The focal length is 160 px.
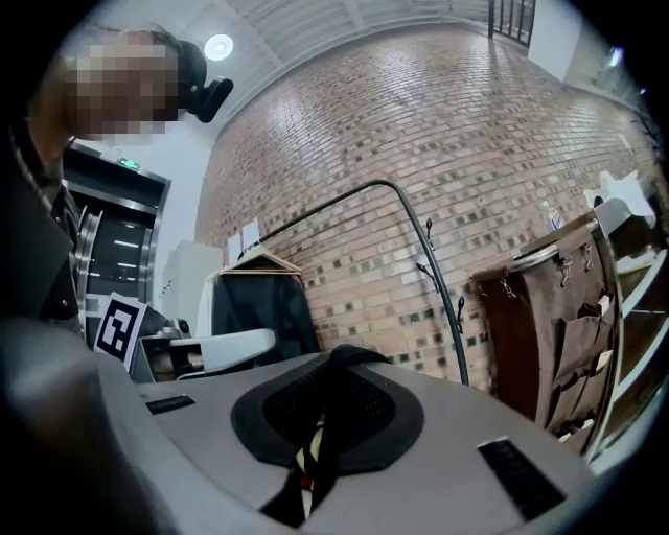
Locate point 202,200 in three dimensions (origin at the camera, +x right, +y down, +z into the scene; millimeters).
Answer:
(-2108, -1076, 1971)

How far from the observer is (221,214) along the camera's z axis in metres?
1.548

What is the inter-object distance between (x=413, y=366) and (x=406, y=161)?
1.091 metres

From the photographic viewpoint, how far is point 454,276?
621mm

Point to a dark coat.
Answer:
(255,305)

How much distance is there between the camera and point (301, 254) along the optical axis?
976 mm

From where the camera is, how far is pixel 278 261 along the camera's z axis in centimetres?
88.1

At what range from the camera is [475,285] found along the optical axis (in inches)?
22.70

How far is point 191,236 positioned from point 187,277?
1347mm

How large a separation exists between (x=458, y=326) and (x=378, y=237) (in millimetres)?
535

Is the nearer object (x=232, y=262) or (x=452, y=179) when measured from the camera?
(x=452, y=179)

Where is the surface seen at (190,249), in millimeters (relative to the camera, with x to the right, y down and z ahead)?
(-1269, -163, 1107)

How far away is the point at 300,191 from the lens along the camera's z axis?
1.053 m

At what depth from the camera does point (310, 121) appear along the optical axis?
1.160 metres

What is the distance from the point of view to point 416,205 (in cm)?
72.6

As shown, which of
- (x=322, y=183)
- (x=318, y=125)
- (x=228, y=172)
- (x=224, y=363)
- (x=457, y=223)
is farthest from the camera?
(x=228, y=172)

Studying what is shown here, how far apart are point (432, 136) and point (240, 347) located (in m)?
1.257

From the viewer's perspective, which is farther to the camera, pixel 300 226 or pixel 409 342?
pixel 300 226
